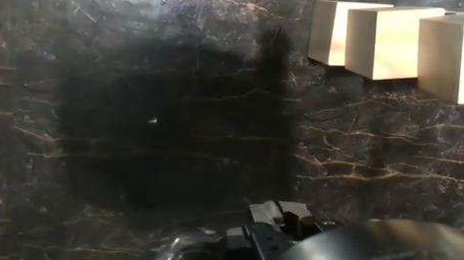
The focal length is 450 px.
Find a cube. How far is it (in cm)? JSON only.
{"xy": [383, 28], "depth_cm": 31.3}
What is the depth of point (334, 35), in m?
0.359
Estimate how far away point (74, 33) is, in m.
0.385
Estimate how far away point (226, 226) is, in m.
0.454
